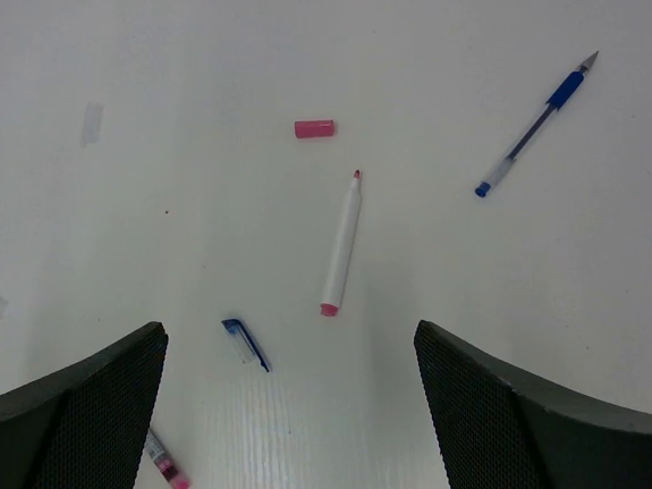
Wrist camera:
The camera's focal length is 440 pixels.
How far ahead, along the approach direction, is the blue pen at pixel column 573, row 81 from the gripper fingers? Close to 22.6 centimetres.
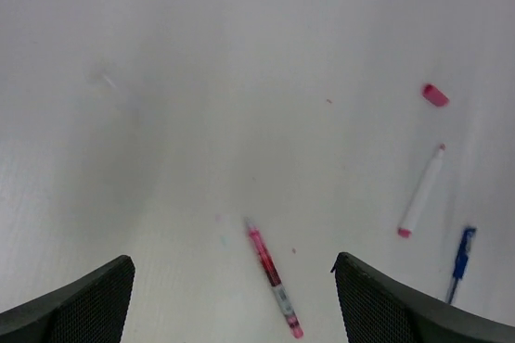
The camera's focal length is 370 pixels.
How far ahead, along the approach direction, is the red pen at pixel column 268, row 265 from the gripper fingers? Close to 8.3 centimetres.
